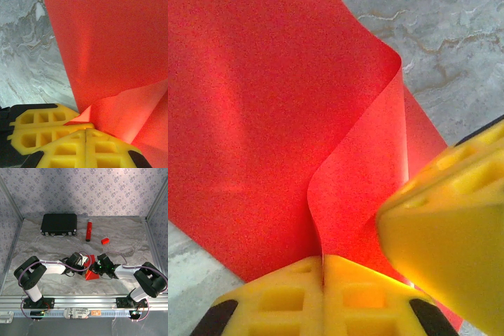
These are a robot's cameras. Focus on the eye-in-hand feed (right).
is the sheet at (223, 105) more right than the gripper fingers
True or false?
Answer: False.
